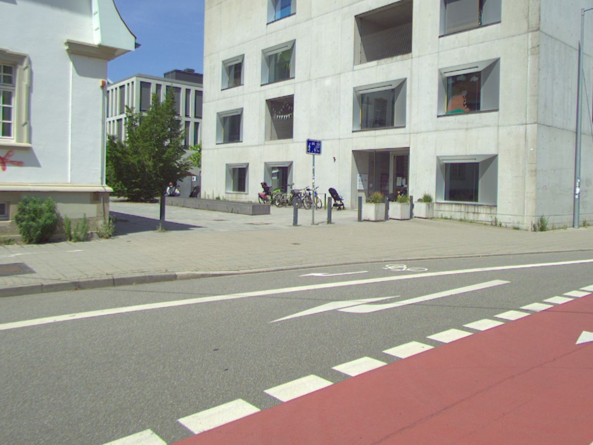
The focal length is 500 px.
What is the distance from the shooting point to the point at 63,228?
35.8ft

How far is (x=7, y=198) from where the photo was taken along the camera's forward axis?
33.4ft

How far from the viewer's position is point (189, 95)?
6030 cm

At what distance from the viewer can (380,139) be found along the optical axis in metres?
23.4

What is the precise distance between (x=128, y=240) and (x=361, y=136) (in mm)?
15388

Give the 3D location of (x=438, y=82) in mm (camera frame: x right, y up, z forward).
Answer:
(6052, 5739, 20942)

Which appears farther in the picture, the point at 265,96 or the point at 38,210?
the point at 265,96

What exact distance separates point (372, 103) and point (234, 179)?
48.3ft

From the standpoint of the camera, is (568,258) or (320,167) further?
(320,167)

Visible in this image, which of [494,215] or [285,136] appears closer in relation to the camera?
[494,215]

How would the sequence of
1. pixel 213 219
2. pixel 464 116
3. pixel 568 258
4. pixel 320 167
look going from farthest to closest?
pixel 320 167 > pixel 464 116 > pixel 213 219 > pixel 568 258

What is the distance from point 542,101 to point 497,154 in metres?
2.80

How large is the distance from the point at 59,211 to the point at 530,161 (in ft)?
51.6

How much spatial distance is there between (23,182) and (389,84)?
56.8ft

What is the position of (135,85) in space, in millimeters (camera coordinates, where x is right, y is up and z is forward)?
(-18407, 15093, 55687)

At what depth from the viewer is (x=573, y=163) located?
65.9 feet

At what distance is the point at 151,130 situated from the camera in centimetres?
2742

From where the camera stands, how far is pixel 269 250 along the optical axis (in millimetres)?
11059

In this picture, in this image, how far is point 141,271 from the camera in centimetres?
823

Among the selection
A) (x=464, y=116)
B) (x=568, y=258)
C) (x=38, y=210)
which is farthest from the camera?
(x=464, y=116)

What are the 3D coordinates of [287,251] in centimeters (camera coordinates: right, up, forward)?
(-19, -61, 1099)

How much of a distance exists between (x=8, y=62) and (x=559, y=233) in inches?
678

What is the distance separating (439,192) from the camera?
21368 mm
